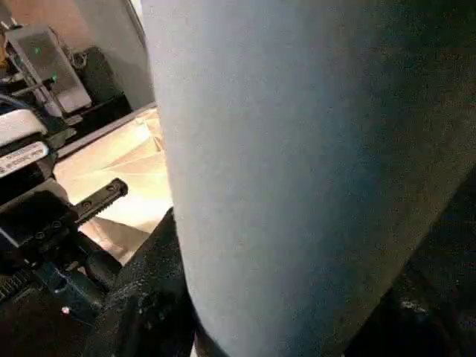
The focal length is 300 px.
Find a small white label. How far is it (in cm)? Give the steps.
Location: (21, 155)
Edges: (18, 149), (25, 166)
Span in the image = √((25 − 18)² + (166 − 149)²) = 18 px
Physical span ≈ 1.1 cm
Distance from the camera = focal length × physical span / span in the image = 300 × 1.1 / 18 = 18.3 cm
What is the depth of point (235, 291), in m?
0.06
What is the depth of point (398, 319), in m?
0.07
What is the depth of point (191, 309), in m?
0.08
